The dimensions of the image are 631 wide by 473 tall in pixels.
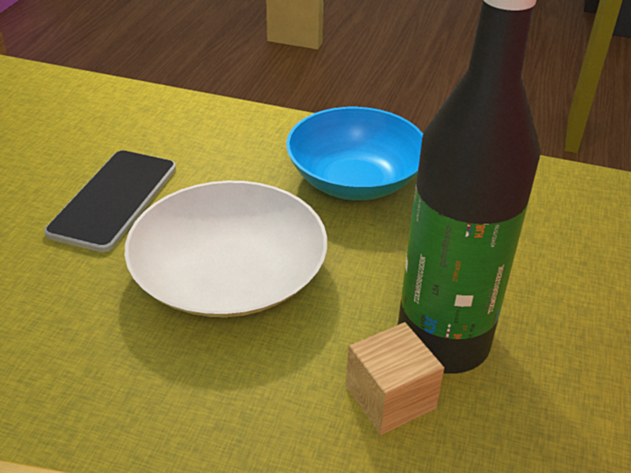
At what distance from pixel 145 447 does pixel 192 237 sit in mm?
217

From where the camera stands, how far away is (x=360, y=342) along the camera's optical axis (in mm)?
547

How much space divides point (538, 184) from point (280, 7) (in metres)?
1.77

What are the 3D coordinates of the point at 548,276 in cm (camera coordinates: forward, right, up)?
(67.4, 20.5, -3.5)

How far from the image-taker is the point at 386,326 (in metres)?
0.62

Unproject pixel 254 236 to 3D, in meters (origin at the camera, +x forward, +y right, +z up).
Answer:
(0.701, -0.056, 0.000)

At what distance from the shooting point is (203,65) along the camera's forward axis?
2.34 m

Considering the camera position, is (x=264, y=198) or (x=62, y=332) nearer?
(x=62, y=332)

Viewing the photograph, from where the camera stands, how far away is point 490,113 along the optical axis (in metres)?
0.46

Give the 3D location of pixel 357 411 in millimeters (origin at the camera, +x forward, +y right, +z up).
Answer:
(560, 31, -128)

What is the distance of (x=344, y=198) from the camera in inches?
28.59

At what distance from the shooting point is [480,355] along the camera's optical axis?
0.59 m

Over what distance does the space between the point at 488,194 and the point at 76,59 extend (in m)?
2.13

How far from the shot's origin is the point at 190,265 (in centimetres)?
66.9

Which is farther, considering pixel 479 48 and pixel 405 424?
pixel 405 424

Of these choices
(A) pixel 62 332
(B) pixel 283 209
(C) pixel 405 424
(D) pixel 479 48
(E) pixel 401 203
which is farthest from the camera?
(E) pixel 401 203

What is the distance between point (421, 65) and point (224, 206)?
178.3 centimetres

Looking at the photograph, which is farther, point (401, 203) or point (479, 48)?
point (401, 203)

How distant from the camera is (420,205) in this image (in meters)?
0.51

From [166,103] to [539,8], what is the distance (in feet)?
7.11

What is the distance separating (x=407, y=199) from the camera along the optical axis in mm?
753

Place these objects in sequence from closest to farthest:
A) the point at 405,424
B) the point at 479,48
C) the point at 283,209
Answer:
the point at 479,48
the point at 405,424
the point at 283,209

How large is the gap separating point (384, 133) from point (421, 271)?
291 millimetres
